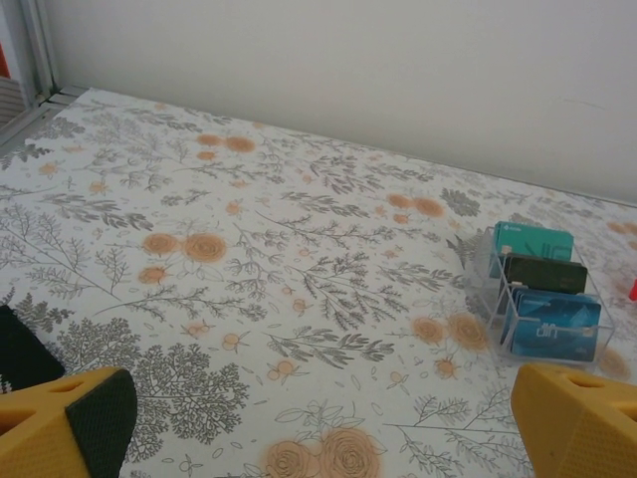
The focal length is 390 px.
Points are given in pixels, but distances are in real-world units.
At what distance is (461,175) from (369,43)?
239 mm

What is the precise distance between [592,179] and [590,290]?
1.100ft

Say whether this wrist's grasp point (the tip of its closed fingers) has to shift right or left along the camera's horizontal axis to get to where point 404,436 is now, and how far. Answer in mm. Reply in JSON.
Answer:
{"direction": "right", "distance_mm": 63}

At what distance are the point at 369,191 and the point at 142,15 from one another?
1.337 ft

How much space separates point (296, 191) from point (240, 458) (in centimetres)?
30.1

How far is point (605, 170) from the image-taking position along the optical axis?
2.231 feet

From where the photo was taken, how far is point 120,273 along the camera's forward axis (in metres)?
0.332

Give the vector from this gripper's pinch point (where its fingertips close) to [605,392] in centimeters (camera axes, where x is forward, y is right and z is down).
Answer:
(-2.0, 5.3, -0.6)

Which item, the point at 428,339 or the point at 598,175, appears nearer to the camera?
the point at 428,339

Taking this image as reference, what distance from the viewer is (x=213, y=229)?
396 millimetres

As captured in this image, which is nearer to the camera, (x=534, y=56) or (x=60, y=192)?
(x=60, y=192)

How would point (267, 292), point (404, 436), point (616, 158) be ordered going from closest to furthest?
point (404, 436), point (267, 292), point (616, 158)

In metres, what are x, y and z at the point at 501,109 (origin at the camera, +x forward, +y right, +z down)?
(0.616, 0.296, -0.206)

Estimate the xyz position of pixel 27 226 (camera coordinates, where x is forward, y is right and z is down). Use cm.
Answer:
(34.6, -25.6, -1.1)

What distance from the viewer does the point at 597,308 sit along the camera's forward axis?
0.360m

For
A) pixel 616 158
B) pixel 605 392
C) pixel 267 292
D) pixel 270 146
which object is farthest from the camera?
pixel 616 158

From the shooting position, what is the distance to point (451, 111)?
24.46 inches

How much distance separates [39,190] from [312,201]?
28.1 cm

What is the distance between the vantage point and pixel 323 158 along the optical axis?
0.546m

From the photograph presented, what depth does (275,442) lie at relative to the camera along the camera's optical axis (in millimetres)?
259

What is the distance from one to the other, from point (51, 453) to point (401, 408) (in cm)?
27.1

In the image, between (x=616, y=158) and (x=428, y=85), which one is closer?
(x=428, y=85)

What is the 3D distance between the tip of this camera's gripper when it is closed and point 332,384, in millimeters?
220

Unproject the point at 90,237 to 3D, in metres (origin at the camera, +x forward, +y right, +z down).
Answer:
(0.353, -0.203, -0.002)

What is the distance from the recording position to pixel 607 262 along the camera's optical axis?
51.1 cm

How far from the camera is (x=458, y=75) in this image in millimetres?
585

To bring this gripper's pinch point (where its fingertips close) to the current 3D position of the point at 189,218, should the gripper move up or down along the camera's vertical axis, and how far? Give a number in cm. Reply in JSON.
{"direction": "up", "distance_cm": 5.6}
